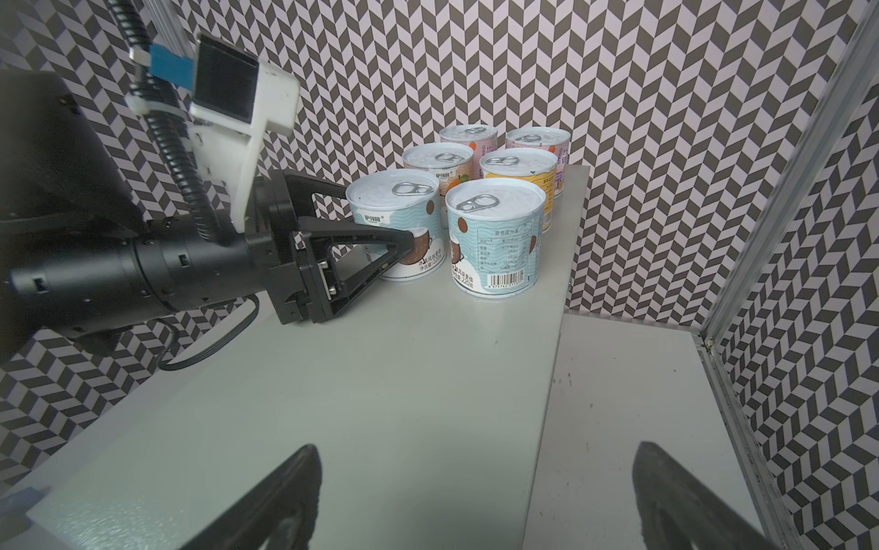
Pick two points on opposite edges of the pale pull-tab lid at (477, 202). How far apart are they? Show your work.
Physical size ~ 3.2 cm
Endpoints: (456, 207), (497, 198)
Size in the image = sqrt((497 - 456)**2 + (207 - 198)**2) = 42 px
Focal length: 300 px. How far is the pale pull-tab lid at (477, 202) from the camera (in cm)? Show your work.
Distance = focal length * physical size / size in the image = 300 * 3.2 / 42 = 22.9 cm
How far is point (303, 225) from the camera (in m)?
0.196
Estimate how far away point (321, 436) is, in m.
0.158
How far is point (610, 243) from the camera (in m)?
0.652
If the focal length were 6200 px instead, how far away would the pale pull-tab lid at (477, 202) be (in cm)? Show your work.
Distance = focal length * physical size / size in the image = 6200 * 3.2 / 42 = 472.4 cm
